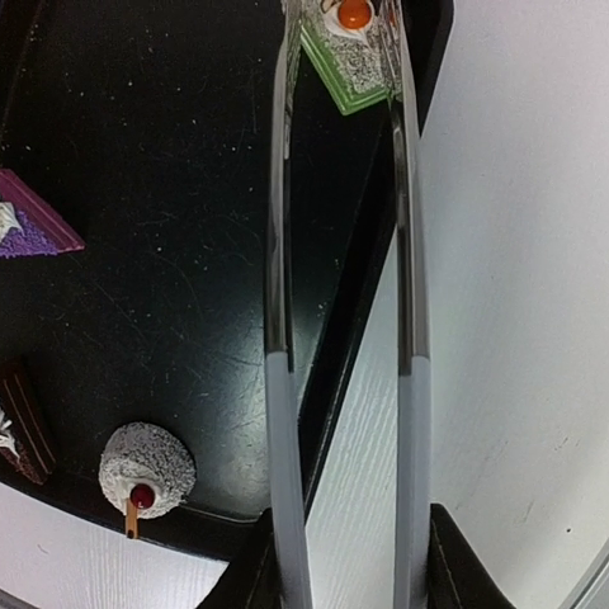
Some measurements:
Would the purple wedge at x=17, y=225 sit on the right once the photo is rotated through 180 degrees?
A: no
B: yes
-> B: yes
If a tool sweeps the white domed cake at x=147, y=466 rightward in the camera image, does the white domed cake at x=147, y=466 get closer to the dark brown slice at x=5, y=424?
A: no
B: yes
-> A: no
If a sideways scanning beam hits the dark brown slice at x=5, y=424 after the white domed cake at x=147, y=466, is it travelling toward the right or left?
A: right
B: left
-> B: left
